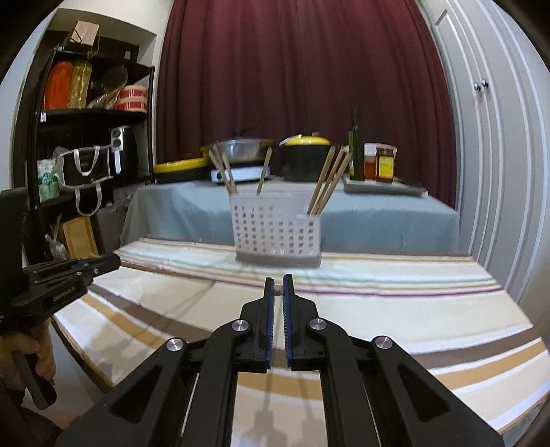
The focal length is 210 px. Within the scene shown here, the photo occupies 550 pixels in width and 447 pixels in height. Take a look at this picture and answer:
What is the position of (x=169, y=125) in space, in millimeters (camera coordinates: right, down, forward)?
(-705, -690, 1108)

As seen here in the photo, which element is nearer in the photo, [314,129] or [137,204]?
[137,204]

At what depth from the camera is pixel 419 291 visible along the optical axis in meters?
0.30

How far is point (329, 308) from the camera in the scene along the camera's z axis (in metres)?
0.29

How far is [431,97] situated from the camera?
0.63m

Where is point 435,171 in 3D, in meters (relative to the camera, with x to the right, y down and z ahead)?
(0.729, -0.280, 0.748)

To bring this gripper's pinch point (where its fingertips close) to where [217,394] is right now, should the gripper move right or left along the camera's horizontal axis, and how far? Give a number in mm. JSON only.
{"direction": "left", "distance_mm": 18}

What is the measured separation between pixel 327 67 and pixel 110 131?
121.4 centimetres

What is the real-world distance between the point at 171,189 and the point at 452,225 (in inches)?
39.28

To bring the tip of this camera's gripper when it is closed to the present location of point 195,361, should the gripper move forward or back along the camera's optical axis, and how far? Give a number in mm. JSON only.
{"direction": "back", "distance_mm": 68}

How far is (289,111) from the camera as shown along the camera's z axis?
3.449 feet

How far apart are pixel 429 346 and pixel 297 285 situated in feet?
0.78

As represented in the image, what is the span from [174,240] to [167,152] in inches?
34.80

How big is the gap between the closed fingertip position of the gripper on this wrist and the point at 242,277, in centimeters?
27.6

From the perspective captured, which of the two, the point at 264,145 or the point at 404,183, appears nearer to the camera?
the point at 404,183

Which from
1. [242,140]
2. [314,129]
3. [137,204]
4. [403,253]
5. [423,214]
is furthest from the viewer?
[314,129]

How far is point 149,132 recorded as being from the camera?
100.1 cm

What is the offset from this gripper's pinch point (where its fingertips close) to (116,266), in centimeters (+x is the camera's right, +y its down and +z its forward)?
(-18.4, 0.3, 5.4)

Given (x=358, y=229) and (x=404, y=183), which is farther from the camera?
(x=404, y=183)

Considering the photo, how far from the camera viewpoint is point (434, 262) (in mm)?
381

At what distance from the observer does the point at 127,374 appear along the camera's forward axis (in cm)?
15.8

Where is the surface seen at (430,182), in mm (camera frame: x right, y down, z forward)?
(702, -230, 772)

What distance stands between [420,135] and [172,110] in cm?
145.5

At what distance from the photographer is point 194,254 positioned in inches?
19.63

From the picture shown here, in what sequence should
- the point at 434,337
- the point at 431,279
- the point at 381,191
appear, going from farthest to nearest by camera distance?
the point at 381,191 > the point at 431,279 > the point at 434,337

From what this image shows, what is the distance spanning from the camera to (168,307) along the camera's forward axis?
0.966ft

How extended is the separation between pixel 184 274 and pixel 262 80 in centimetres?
109.7
